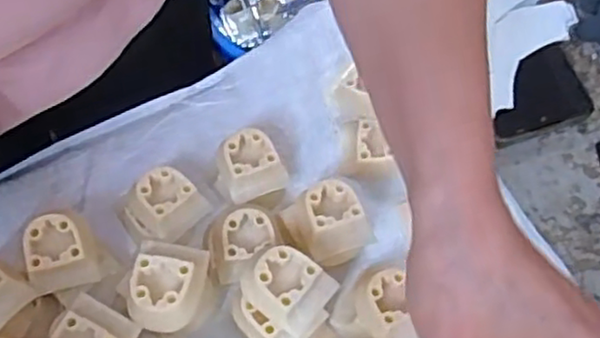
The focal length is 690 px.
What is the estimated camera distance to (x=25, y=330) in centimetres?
38.2

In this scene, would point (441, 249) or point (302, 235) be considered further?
point (302, 235)

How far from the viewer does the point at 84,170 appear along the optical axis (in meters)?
0.446

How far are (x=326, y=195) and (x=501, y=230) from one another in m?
0.149

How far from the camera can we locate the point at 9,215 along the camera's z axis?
1.417 ft

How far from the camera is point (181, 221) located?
0.410 m

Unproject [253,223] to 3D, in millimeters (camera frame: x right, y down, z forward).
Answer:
(-27, 32, 403)

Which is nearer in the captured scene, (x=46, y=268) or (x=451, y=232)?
(x=451, y=232)

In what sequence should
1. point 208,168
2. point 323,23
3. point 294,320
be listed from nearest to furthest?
1. point 294,320
2. point 208,168
3. point 323,23

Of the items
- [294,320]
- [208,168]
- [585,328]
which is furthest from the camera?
[208,168]

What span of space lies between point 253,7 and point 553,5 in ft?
0.924

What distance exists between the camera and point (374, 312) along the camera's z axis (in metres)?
0.382

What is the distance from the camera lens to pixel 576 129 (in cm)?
47.4

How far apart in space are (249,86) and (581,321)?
28.3 cm

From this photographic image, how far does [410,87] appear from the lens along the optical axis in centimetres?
27.8

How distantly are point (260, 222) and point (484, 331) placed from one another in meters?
0.176

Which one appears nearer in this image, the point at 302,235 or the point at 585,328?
the point at 585,328

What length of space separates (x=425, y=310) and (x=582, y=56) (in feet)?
1.019

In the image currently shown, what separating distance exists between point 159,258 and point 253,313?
5.7 cm

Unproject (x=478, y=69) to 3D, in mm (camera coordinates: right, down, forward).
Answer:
(73, -40, 287)

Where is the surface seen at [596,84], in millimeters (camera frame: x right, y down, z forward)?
(207, -59, 493)

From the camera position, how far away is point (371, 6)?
0.956ft

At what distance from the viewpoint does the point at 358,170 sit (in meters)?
0.444
